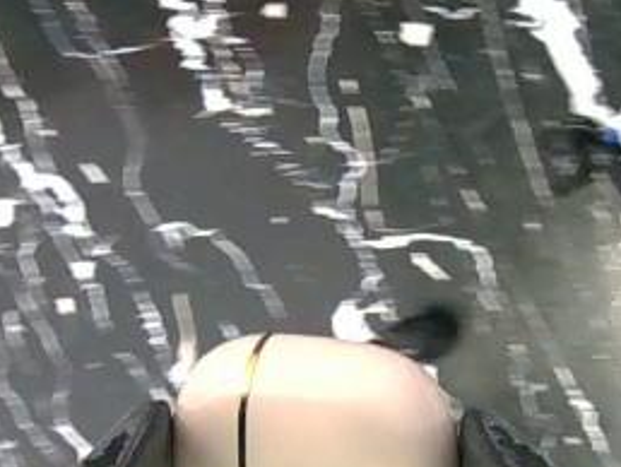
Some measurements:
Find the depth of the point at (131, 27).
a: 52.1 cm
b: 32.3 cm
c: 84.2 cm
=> b
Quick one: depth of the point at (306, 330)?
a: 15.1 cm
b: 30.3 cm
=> b
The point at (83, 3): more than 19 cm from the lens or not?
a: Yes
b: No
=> a
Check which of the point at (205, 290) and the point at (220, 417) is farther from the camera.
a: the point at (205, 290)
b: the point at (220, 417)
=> a
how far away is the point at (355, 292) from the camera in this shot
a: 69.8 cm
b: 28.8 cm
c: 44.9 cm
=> b
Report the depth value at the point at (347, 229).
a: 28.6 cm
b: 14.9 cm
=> a
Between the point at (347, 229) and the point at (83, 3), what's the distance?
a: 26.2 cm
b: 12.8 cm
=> b
